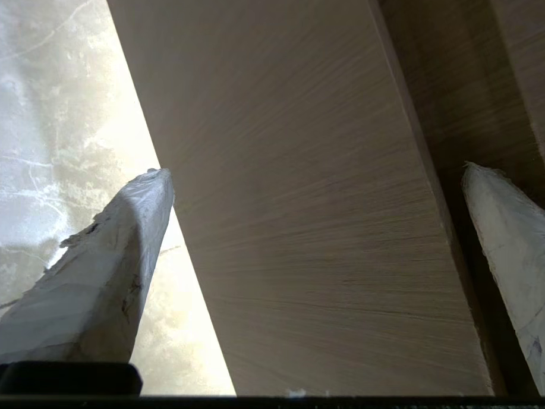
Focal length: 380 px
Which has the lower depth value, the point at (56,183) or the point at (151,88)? The point at (151,88).
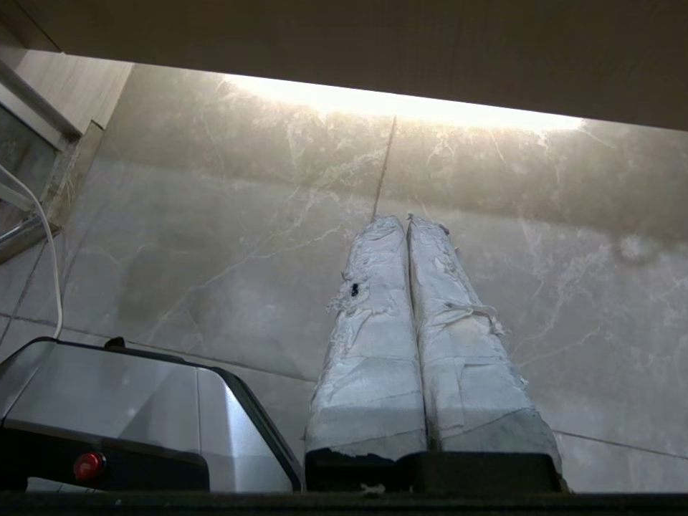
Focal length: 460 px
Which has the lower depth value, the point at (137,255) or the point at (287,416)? The point at (287,416).
